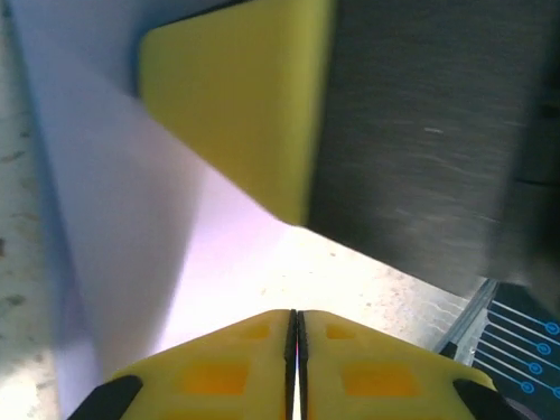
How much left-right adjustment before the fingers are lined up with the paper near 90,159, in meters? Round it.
left by 0.04
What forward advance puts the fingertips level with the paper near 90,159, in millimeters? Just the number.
5
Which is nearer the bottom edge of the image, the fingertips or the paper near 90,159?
the fingertips
